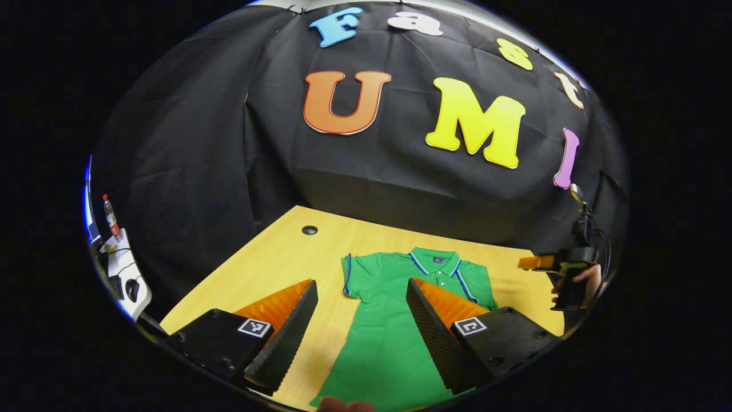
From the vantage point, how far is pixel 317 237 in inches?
21.20

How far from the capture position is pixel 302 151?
1.930ft

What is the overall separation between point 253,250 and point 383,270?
1.178ft

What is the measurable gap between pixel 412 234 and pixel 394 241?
0.086m

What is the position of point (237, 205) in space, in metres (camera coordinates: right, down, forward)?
(-0.492, -0.017, 0.588)

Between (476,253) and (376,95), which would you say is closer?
(376,95)

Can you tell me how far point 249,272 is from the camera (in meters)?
0.352

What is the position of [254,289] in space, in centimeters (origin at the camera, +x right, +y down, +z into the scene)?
(-24.1, 20.1, 31.1)

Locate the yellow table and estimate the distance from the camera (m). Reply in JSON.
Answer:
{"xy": [274, 263], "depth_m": 0.404}

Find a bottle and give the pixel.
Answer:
[110,217]

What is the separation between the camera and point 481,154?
47.0 centimetres

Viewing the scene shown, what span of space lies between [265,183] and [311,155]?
0.232m

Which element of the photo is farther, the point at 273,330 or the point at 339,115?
the point at 339,115

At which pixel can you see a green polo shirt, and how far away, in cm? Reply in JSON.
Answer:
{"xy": [389, 337], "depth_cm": 25.3}

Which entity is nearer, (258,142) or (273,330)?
(273,330)

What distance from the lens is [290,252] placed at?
45.6 cm

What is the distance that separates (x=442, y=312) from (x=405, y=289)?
12.86 inches

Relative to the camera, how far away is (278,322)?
0.076 meters

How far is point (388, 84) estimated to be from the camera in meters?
0.447

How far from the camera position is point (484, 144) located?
17.78 inches
